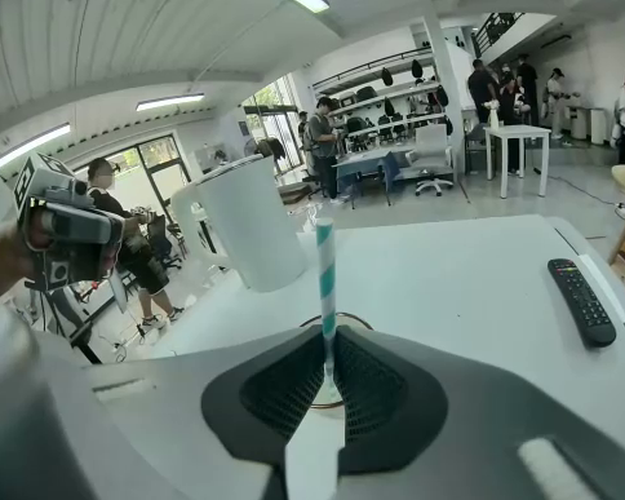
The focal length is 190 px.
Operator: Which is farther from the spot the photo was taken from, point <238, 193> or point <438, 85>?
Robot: Point <438, 85>, by depth.
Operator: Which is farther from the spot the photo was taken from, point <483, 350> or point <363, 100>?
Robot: Point <363, 100>, by depth.
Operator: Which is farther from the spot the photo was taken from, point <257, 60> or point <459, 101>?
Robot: Point <257, 60>, by depth.
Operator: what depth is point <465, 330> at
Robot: Close to 0.6 feet.
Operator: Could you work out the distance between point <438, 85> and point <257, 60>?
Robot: It comes to 10.2 feet.
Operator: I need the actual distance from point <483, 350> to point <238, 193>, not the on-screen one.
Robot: 1.3 feet or so.
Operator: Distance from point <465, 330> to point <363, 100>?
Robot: approx 10.8 feet
